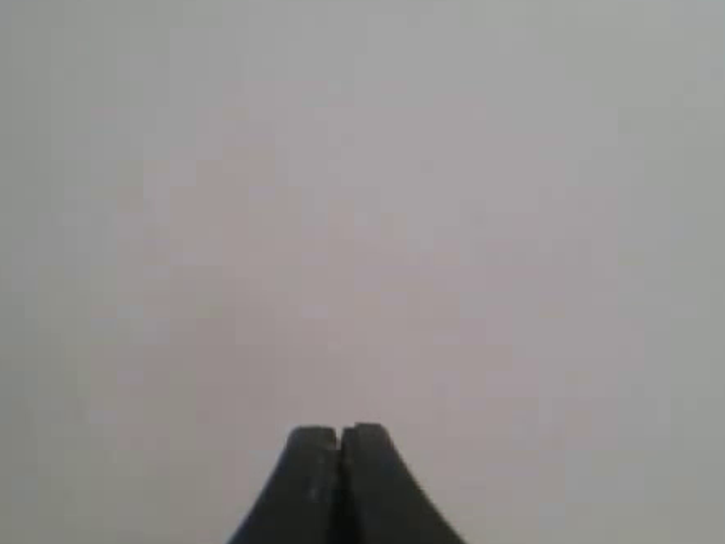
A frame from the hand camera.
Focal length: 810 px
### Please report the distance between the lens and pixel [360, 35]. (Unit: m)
0.55 m

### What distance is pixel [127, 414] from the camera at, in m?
0.62 m

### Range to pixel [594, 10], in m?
0.54 m

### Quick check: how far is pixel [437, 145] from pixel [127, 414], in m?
0.31 m

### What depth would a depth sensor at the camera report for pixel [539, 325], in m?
0.60 m

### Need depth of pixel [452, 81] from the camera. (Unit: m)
0.56 m

